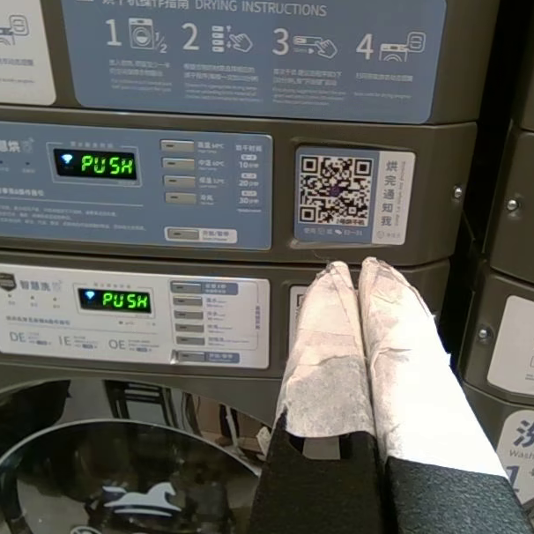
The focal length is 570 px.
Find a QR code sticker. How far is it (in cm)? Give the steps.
Position in the image: (336, 176)
Edges: (298, 188), (371, 193)
Size in pixels = √((371 − 298)² + (193 − 188)²) = 73 px
Physical size ≈ 6.3 cm
Distance from the camera = focal length × physical size ÷ size in pixels = 570 × 6.3 ÷ 73 = 49.2 cm
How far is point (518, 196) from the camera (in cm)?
49.0
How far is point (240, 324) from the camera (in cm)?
56.1
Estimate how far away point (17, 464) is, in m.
0.697
